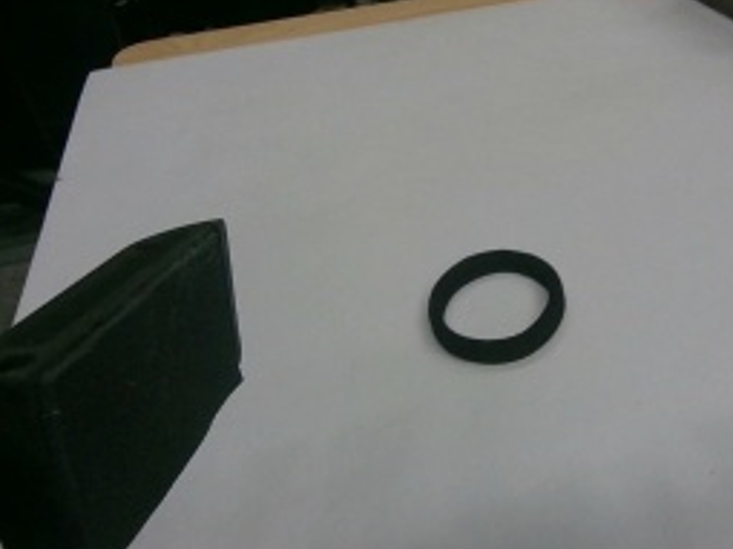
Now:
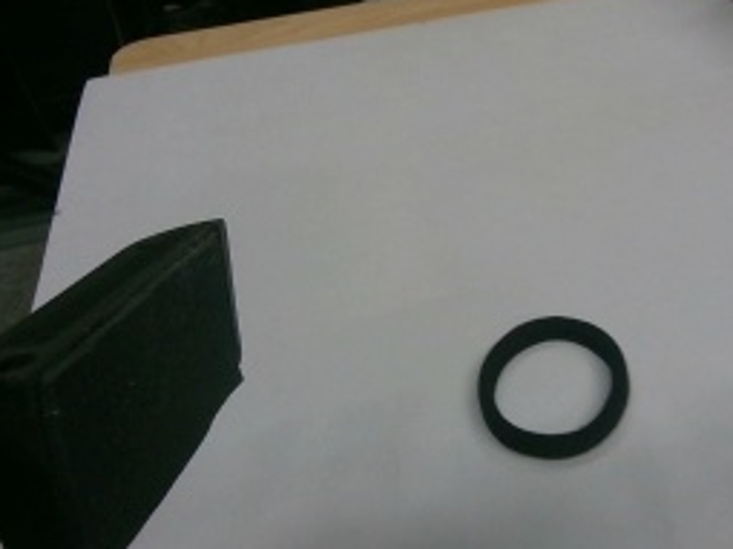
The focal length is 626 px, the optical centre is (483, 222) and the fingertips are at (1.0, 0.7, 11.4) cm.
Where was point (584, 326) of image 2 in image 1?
[527, 258]
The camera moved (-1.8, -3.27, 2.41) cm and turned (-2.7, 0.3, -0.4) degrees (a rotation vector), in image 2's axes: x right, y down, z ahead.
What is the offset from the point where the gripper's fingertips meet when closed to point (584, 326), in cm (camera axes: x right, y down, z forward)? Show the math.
Same point in image 1: (527, 258)
Lens distortion: small
With the camera's turn undone = (527, 258) rotated by (2.7, -0.3, 0.4) degrees = (523, 229)
Parallax in y = 229 - 326 = -97 px
Pixels from centre = 229 - 222 = 7 px
Depth = (focal length * move down - pixels from centre * move ahead) / parallax = (626 * (-3.27) - 7 * 2.41) / (-97) = (-2047.02 - 16.87) / (-97) = -2063.89 / (-97) = 21.3 cm
Right of the camera = (x - centre x) * depth / focal length = (584 - 483) * 21.3 / 626 = 3.4 cm
Down from the camera = (y - centre y) * depth / focal length = (326 - 222) * 21.3 / 626 = 3.5 cm
Offset = (right, down, depth) - fingertips = (3.4, 3.5, 21.3) - (1.0, 0.7, 11.4) = (2.4, 2.8, 9.9) cm
Between the fingers? no
